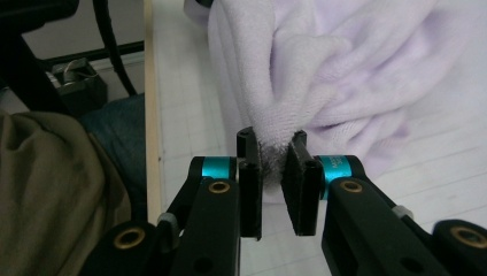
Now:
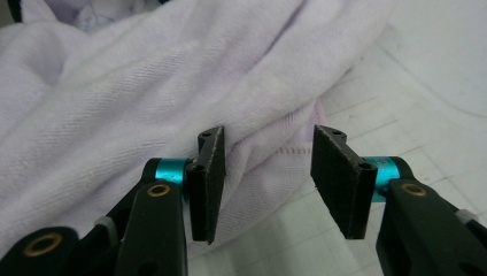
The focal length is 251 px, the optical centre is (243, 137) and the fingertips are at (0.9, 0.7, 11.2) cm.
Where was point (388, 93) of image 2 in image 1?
[453, 108]
